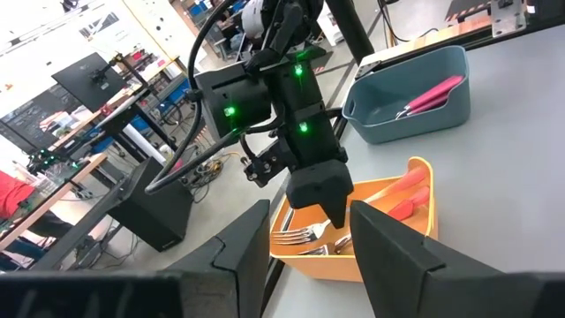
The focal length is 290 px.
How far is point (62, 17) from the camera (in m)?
3.887
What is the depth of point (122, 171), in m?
2.821
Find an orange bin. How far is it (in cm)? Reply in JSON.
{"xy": [334, 268], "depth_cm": 33.0}
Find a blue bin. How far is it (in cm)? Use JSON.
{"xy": [383, 92], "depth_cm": 58.5}
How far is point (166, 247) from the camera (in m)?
2.372
